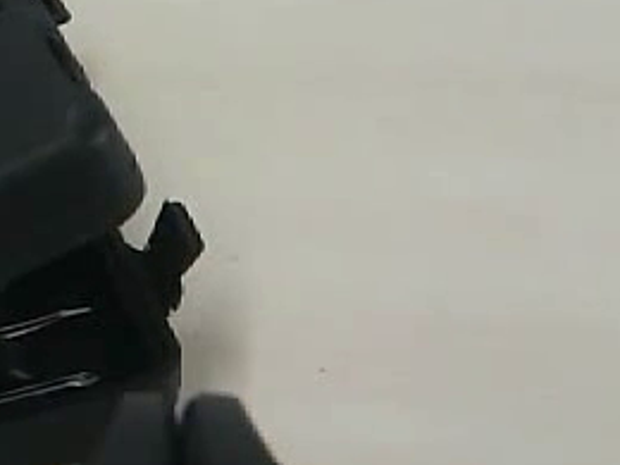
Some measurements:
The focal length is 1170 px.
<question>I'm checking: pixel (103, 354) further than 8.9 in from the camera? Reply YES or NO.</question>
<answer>YES.</answer>
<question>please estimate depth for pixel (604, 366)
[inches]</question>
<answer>15.3 in.</answer>
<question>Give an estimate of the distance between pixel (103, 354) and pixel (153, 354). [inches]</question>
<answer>0.6 in.</answer>
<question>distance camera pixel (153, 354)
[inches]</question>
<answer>13.8 in.</answer>
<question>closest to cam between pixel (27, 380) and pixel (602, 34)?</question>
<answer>Pixel (27, 380).</answer>
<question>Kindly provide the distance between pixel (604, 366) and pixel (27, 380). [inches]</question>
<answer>7.1 in.</answer>
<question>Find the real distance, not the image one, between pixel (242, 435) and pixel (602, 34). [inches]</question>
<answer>19.7 in.</answer>
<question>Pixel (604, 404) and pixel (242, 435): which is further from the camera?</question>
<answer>Pixel (604, 404).</answer>
